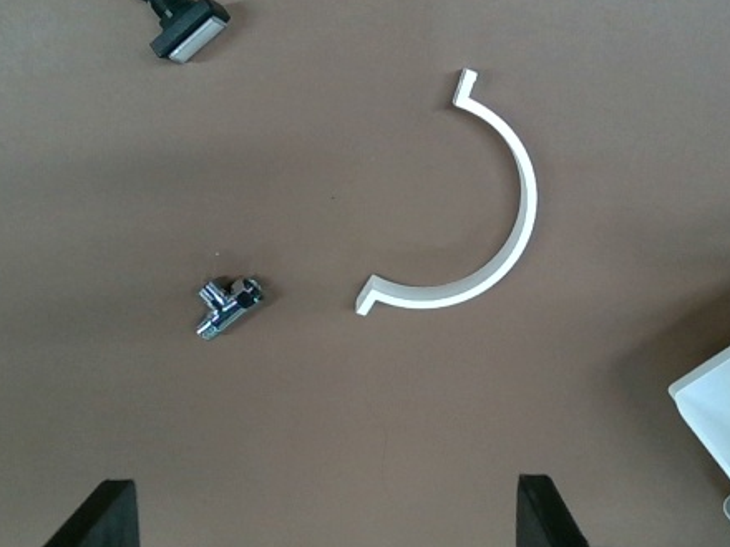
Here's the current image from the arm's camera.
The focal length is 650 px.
For this image, is pixel (x=196, y=473) less than 100 cm away from the camera? Return a boolean.
Answer:
true
How far off is pixel (x=455, y=466) from pixel (x=468, y=367)?
Answer:
They're about 9.5 cm apart.
Give an estimate of the distance between pixel (x=618, y=282) and pixel (x=384, y=284).
Answer:
About 18.0 cm.
How much distance lies between pixel (x=173, y=22) and pixel (x=264, y=496), point to point?
Answer:
I get 39.2 cm.
